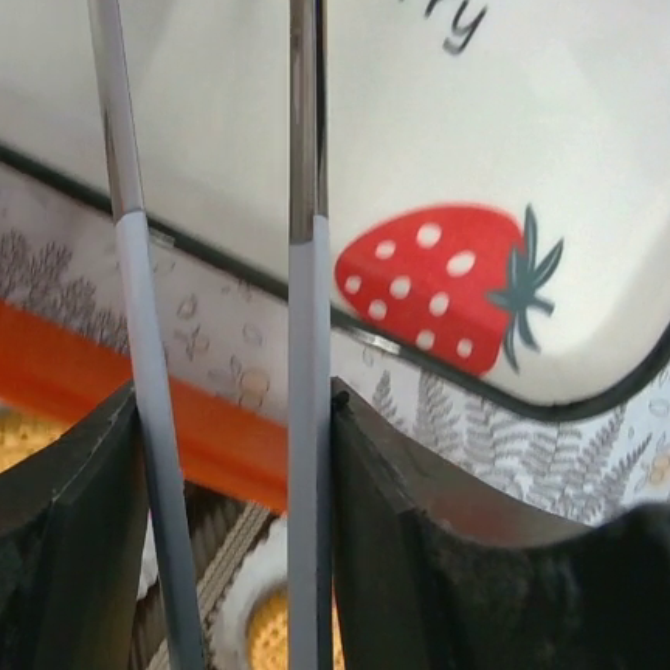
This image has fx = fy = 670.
1. The strawberry-print tray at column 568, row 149: still ahead of the fingertips after they advance 5 centimeters in the direction they face?
Yes
2. side-to-side offset of the yellow cookie at column 267, row 630 from fingertips
No need to be exact.
It comes to 1 centimeter to the right.
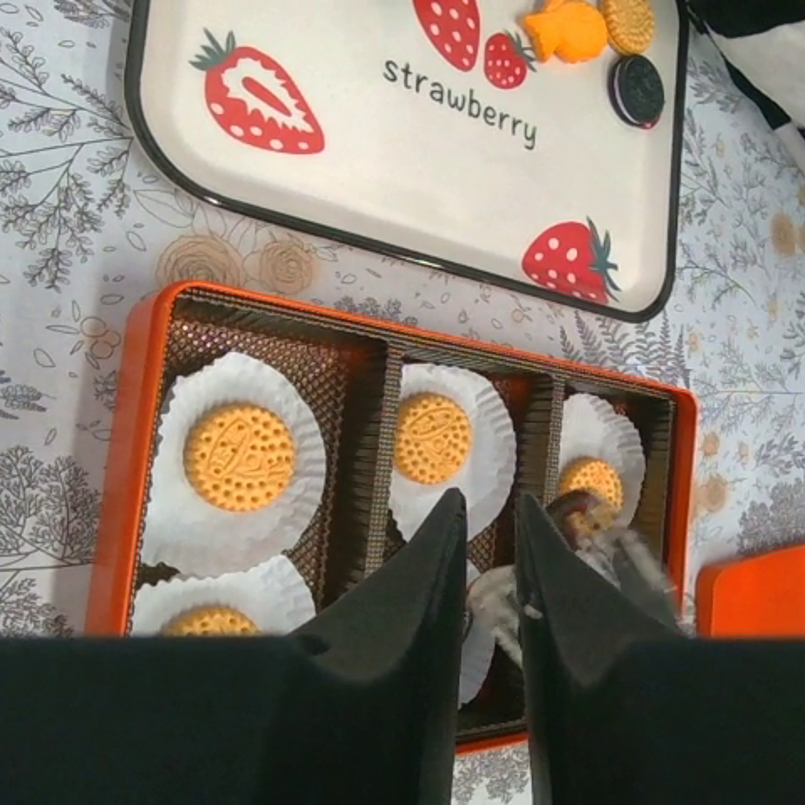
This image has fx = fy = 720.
3. The orange-yellow cookie at column 240, row 453: still ahead of the fingertips after they advance 30 centimeters in the direction they face?
No
4. side-to-side offset of the orange-yellow cookie at column 240, row 453 from fingertips
No need to be exact.
It comes to 12 centimeters to the left.
